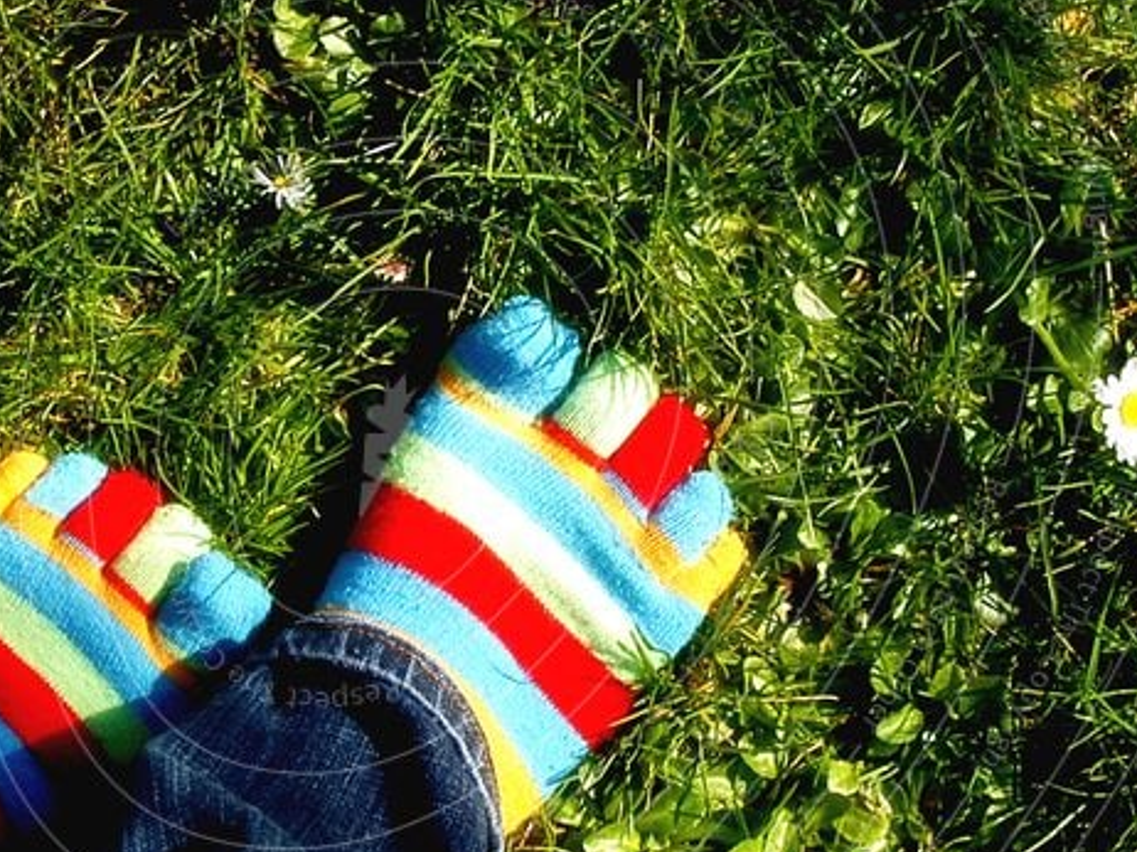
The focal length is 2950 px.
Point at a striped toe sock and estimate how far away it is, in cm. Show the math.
Pixel: (545, 540)
Opposite edges: (530, 816), (545, 309)
Span in the image = sqrt((545 - 530)**2 + (816 - 309)**2) = 507 px
Actual span ~ 13.5 cm
Depth = focal length * actual span / span in the image = 2950 * 13.5 / 507 = 78.6 cm
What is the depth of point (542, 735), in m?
0.78
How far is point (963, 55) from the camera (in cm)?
77.1
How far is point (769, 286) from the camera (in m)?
0.77
